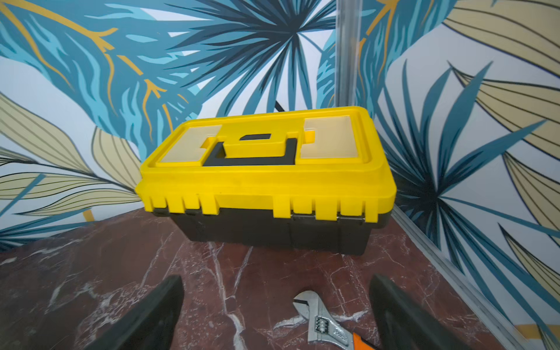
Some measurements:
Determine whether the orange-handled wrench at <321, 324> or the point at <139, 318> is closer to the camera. the point at <139, 318>
